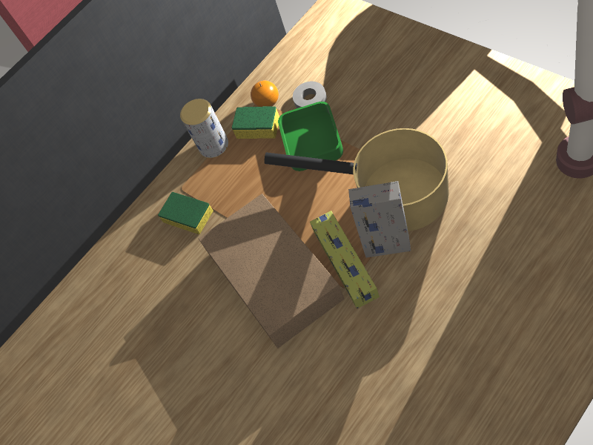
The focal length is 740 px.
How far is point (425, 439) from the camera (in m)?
1.18
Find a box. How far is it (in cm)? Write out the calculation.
Location: (272, 270)
Endpoints: (233, 213), (312, 322)
Size in pixels = sqrt((312 - 233)^2 + (322 - 213)^2) = 135 px
True size: about 26.0 cm
Depth = focal length * true size / size in pixels = 740 * 26.0 / 135 = 142.5 cm
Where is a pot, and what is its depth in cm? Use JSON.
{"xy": [391, 164], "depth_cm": 145.6}
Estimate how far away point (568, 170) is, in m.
1.34
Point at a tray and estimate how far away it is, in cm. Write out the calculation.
Location: (310, 133)
Endpoints: (284, 143), (335, 128)
Size in pixels = sqrt((335 - 284)^2 + (143 - 128)^2) = 53 px
True size: about 11.2 cm
Depth = focal length * true size / size in pixels = 740 * 11.2 / 53 = 156.4 cm
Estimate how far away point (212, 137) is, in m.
1.51
